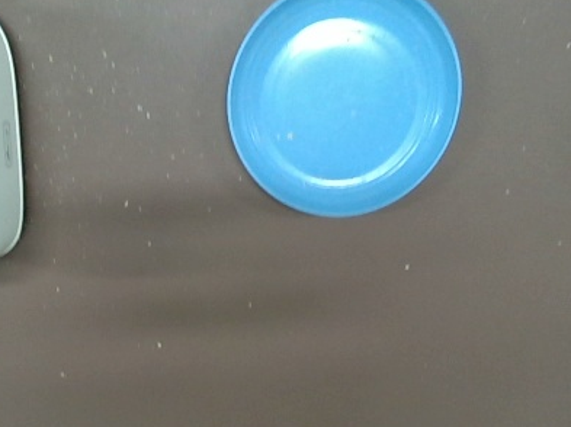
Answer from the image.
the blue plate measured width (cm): 20
